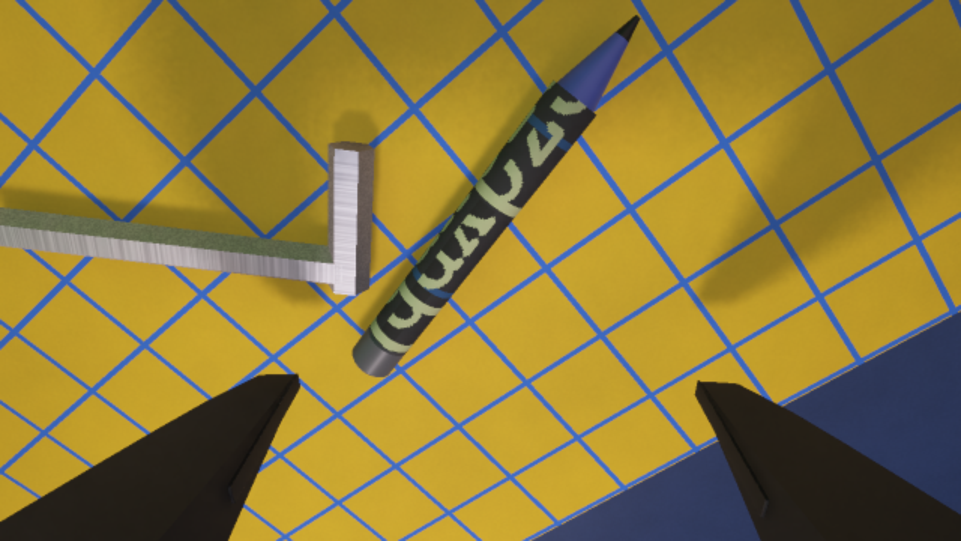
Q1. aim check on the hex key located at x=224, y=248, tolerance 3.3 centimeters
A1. No

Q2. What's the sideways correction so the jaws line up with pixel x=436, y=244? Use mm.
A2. Looks like 14 millimeters to the left.

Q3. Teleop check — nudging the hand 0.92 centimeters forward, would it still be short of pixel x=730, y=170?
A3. Yes

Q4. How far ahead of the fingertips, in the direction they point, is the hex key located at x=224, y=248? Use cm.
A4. 1.0 centimeters from the fingertips.

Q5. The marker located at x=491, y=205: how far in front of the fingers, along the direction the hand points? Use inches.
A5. Something like 0.3 inches.

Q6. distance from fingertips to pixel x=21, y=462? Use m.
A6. My estimate: 0.149 meters.

